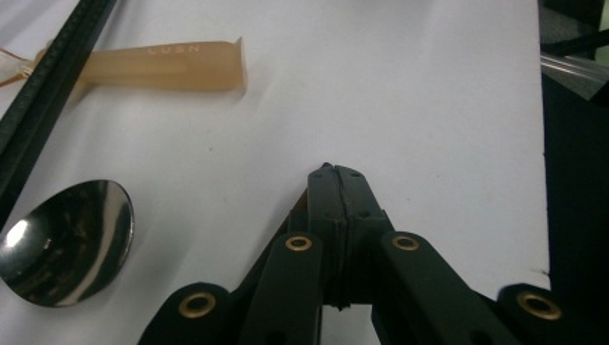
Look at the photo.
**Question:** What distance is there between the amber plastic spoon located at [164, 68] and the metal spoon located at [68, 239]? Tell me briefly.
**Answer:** About 0.068m, straight-line.

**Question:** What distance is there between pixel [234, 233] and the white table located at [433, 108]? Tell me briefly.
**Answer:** About 0.098m, straight-line.

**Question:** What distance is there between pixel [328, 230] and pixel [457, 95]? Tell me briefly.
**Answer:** About 0.105m, straight-line.

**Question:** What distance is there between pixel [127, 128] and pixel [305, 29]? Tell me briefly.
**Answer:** About 0.093m, straight-line.

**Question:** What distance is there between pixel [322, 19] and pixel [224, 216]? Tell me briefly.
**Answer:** About 0.110m, straight-line.

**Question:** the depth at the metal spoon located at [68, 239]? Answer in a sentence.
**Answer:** It's about 0.092m away.

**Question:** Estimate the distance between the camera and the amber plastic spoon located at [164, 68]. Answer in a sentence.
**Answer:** I'd estimate 0.118m.

